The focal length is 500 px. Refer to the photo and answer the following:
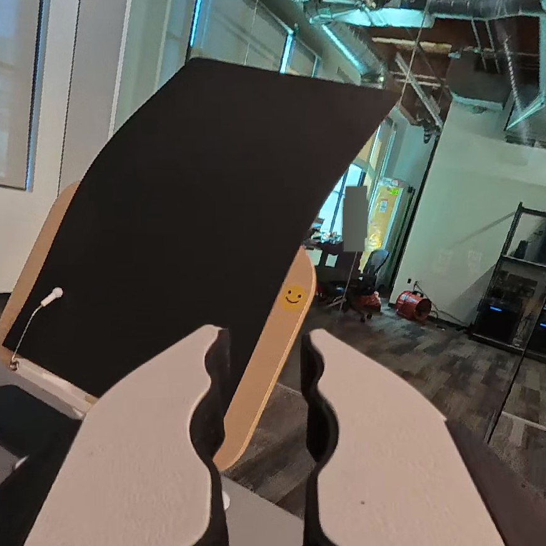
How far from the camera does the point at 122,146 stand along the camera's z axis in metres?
0.61

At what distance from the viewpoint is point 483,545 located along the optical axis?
0.07m

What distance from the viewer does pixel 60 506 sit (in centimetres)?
7.2

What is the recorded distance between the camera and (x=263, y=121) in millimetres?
584

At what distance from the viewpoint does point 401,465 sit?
8.1 cm

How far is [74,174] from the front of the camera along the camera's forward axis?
11.956 feet
